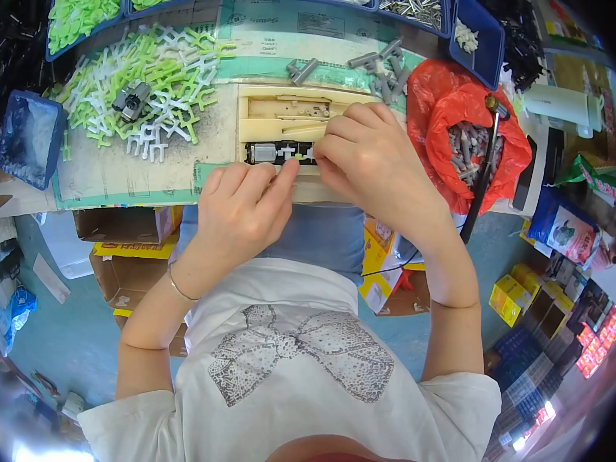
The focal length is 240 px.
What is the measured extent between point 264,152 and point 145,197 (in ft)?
0.497

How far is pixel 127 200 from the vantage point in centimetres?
22.1

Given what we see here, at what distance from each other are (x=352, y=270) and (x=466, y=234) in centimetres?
21.3

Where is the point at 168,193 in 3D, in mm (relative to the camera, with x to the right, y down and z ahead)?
(-155, -42, 231)

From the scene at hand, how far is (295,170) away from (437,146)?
6.69 inches

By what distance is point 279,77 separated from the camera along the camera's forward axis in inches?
8.01

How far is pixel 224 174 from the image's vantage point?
185mm

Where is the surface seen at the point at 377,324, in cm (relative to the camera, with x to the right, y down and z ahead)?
(49.2, 64.3, 151.0)

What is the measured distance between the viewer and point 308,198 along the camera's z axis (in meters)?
0.271

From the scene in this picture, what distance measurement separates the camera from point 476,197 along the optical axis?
300mm

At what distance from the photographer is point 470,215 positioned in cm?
31.0

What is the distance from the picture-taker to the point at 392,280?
0.759m

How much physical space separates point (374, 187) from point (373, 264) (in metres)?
0.756

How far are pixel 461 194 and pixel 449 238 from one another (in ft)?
0.435

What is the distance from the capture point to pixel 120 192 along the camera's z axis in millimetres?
214

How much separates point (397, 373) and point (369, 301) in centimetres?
69.0

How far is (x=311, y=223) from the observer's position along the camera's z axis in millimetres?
366

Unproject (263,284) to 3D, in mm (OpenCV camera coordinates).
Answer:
(-63, 76, 328)
